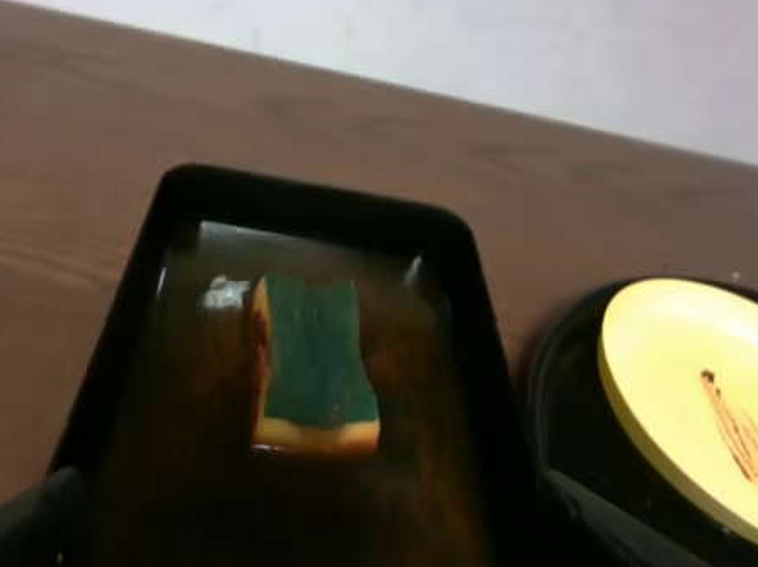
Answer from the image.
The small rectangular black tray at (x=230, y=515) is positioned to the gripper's left.
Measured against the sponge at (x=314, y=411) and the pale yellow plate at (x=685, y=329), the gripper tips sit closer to the sponge.
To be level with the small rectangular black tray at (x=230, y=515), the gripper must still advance 9.7 cm.
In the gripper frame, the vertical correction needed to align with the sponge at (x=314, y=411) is 7.7 cm down.
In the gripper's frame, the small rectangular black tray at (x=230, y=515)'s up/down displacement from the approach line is 10.9 cm down.
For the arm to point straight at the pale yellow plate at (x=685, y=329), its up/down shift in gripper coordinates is 10.3 cm down.
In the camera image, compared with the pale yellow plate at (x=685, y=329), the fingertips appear lower.
